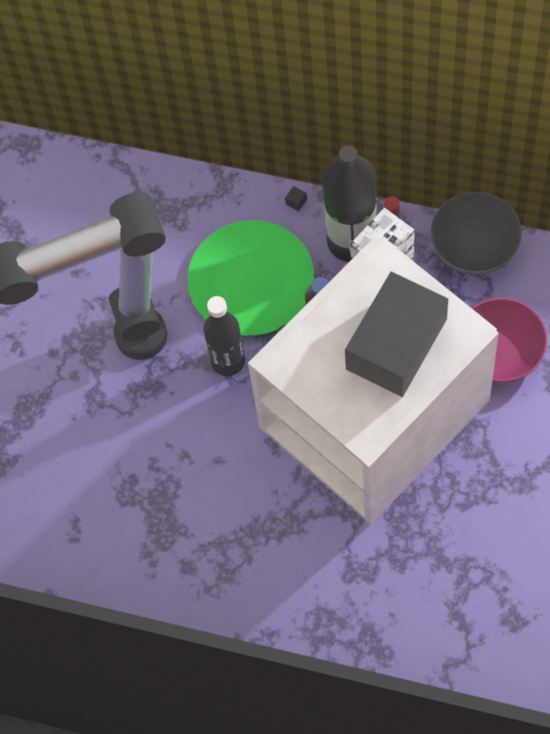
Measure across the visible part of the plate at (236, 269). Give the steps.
True size: about 21.3 cm
Edge pixels: (195, 252), (304, 299)
Apparent size = sqrt((304 - 195)^2 + (299 - 252)^2) = 119 px
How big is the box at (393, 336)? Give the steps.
True size: about 16.6 cm
Edge pixels: (369, 381), (422, 286)
Apparent size = sqrt((422 - 369)^2 + (381 - 286)^2) = 109 px
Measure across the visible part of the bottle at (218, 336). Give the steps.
True size: about 5.8 cm
Edge pixels: (206, 339), (240, 332)
Apparent size = sqrt((240 - 206)^2 + (339 - 332)^2) = 35 px
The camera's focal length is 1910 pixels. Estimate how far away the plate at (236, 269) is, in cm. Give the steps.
Distance = focal length * true size / apparent size = 1910 * 21.3 / 119 = 341.9 cm
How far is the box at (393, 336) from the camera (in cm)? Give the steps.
Distance = focal length * true size / apparent size = 1910 * 16.6 / 109 = 290.9 cm
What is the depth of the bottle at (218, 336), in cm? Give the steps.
Distance = focal length * true size / apparent size = 1910 * 5.8 / 35 = 316.5 cm
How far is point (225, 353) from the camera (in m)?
3.179
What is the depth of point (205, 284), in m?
3.331
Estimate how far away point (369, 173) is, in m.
3.124
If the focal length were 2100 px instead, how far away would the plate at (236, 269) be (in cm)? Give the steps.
Distance = focal length * true size / apparent size = 2100 * 21.3 / 119 = 375.9 cm
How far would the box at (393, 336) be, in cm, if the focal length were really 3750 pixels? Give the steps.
Distance = focal length * true size / apparent size = 3750 * 16.6 / 109 = 571.1 cm
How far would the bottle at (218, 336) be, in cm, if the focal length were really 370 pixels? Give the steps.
Distance = focal length * true size / apparent size = 370 * 5.8 / 35 = 61.3 cm
